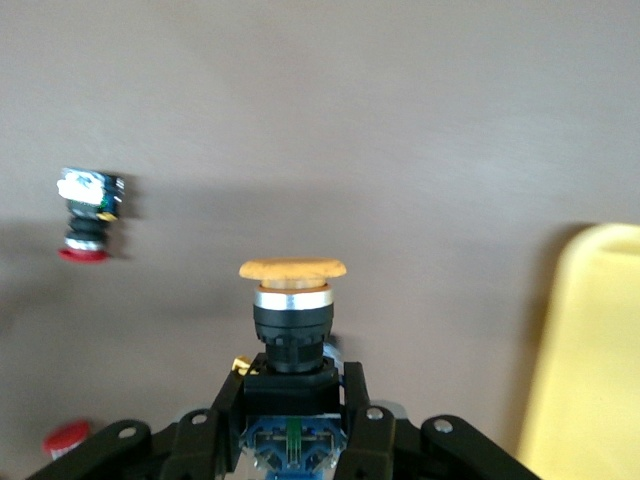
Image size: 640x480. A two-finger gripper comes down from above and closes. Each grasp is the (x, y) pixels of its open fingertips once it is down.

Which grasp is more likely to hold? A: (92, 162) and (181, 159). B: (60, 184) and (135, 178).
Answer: B

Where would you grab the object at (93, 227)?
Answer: [[84, 162], [92, 265]]

